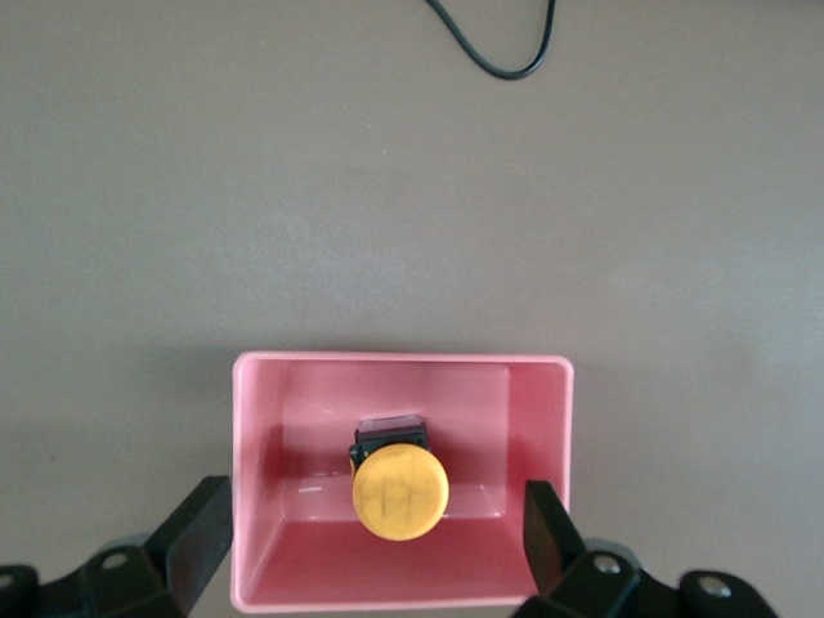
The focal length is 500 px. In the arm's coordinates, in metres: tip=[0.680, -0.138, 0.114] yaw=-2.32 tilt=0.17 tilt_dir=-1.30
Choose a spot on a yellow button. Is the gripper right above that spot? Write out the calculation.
Yellow button: at (402, 483)
Where the gripper would land: (379, 464)
Offset right in the picture ≈ 0.008 m
Offset up in the picture ≈ -0.007 m
Picture right, in the arm's axes = (cos(yaw), sin(yaw)) = (cos(-2.32), sin(-2.32)) = (-0.681, -0.732)
Picture up, in the arm's axes = (-sin(yaw), cos(yaw)) = (0.732, -0.681)
Move = offset right · picture right + offset up · picture up = 0.008 · (-0.681, -0.732) + (-0.007) · (0.732, -0.681) = (-0.011, -0.001) m
Goal = tip + move = (0.680, -0.138) + (-0.011, -0.001) = (0.669, -0.139) m
Distance to move = √((-0.011)² + (-0.001)²) = 0.011 m
Lined up (within 0.02 m)? 0.011 < 0.02, so yes
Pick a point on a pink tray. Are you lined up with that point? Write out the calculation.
Pink tray: at (496, 412)
Where the gripper would land: (379, 464)
Offset right in the picture ≈ 0.069 m
Offset up in the picture ≈ 0.005 m
Picture right, in the arm's axes = (cos(yaw), sin(yaw)) = (cos(-2.32), sin(-2.32)) = (-0.681, -0.732)
Picture up, in the arm's axes = (-sin(yaw), cos(yaw)) = (0.732, -0.681)
Move = offset right · picture right + offset up · picture up = 0.069 · (-0.681, -0.732) + 0.005 · (0.732, -0.681) = (-0.043, -0.054) m
Goal = tip + move = (0.680, -0.138) + (-0.043, -0.054) = (0.637, -0.192) m
Distance to move = √((-0.043)² + (-0.054)²) = 0.069 m
Lined up (within 0.02 m)? 0.069 ≥ 0.02, so no
